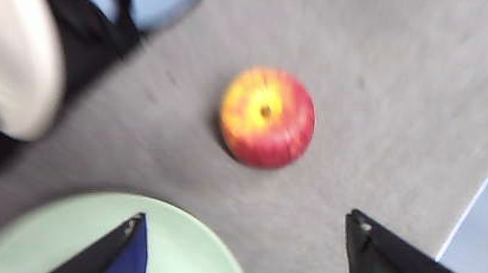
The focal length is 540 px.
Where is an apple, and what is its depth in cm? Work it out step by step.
Pixel: (267, 105)
Edge pixels: (267, 69), (267, 167)
Apparent span = 167 − 69 = 98 px
Physical span ≈ 7.2 cm
Distance = focal length × physical span / apparent span = 540 × 7.2 / 98 = 39.7 cm
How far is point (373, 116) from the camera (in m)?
0.46
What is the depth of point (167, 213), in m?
0.38
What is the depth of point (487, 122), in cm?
46.3
